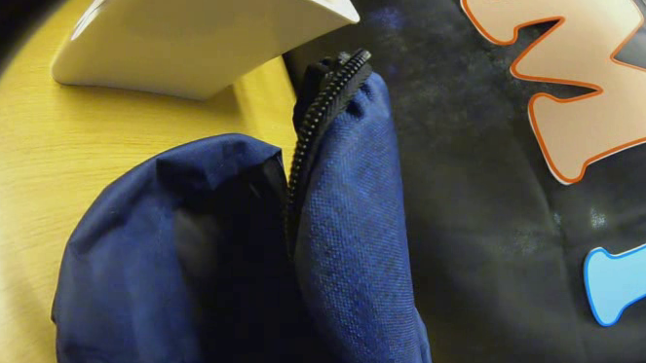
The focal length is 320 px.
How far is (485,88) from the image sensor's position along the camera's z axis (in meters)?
0.42

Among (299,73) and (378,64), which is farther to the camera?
(299,73)

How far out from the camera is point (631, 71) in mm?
284

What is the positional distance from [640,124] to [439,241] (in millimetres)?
409

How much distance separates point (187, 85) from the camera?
301 millimetres

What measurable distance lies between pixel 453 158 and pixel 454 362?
0.43m

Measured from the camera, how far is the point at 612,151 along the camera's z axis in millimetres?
322

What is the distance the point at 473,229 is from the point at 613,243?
243 mm

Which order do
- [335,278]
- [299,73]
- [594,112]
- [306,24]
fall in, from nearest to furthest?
[335,278] → [306,24] → [594,112] → [299,73]

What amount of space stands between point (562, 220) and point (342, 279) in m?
0.45

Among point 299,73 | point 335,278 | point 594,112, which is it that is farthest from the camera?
point 299,73

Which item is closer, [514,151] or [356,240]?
[356,240]

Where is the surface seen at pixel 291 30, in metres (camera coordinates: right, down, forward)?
(-0.043, -0.167, 0.273)

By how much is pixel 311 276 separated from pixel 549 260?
18.32 inches

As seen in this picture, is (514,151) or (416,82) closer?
(514,151)

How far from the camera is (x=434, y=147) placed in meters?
0.46

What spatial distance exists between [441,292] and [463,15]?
53.9 cm

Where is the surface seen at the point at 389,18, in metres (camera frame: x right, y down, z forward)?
(0.084, -0.335, 0.483)

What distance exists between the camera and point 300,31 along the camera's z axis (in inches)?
11.02

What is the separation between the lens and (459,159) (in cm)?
44.2

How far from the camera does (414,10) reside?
0.46 m

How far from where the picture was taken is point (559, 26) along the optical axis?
1.098ft

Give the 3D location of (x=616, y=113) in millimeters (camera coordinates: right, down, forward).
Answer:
(417, -156, 312)
